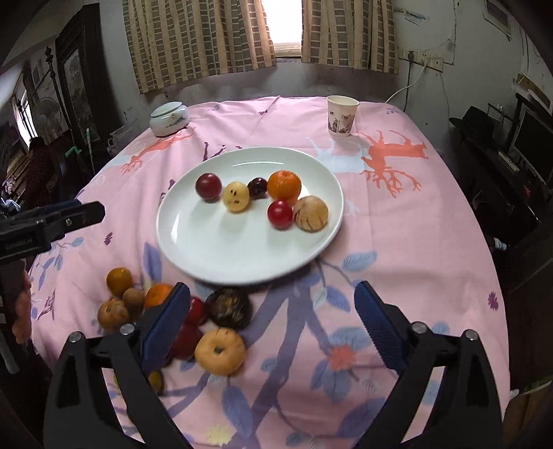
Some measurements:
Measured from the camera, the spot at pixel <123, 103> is 1.15 metres away.
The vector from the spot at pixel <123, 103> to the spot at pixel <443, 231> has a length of 1.95 metres.
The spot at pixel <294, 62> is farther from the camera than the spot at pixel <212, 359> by 0.72 metres.
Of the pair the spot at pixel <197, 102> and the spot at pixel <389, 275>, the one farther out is the spot at pixel <197, 102>.
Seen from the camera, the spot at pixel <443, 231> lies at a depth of 0.23 metres.
